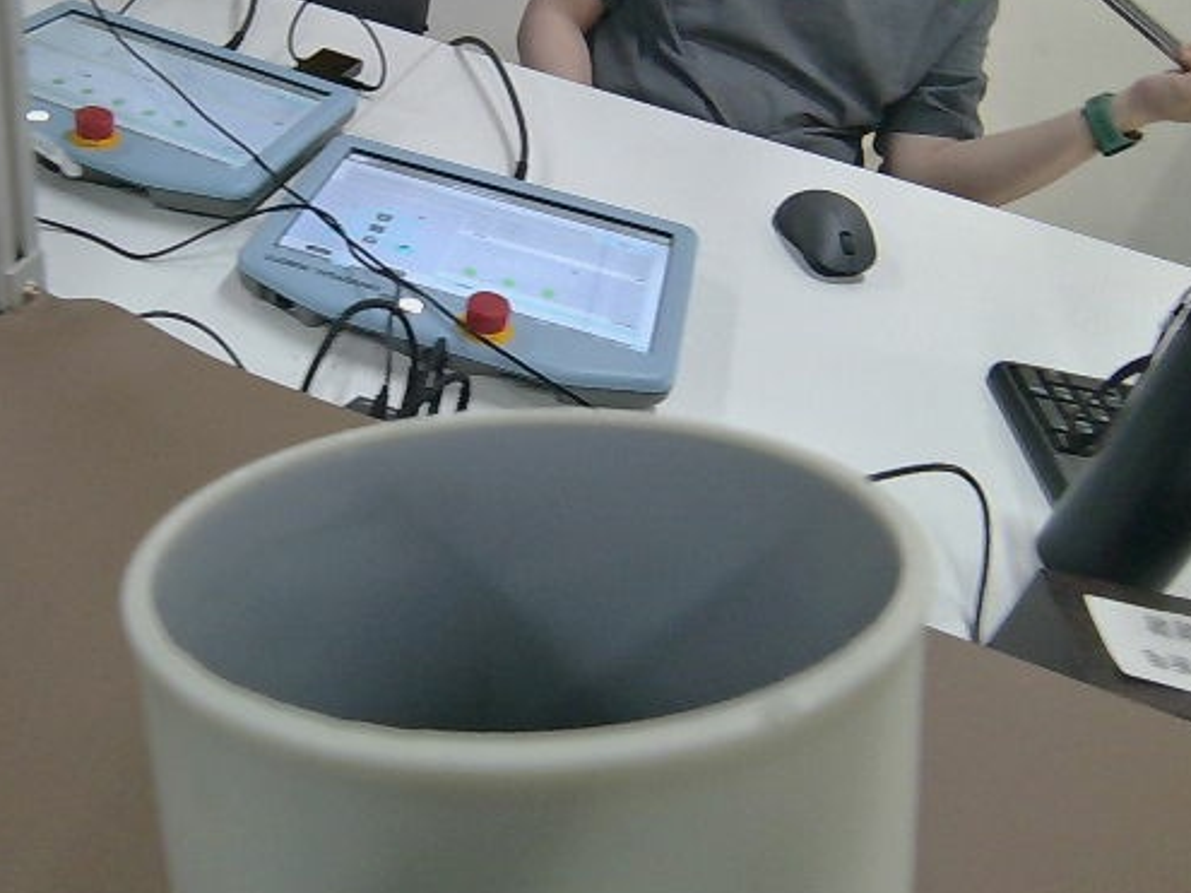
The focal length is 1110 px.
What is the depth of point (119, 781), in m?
0.36
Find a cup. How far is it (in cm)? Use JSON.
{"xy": [569, 658], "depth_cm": 15.7}
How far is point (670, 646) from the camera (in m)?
0.15
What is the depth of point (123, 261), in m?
0.75
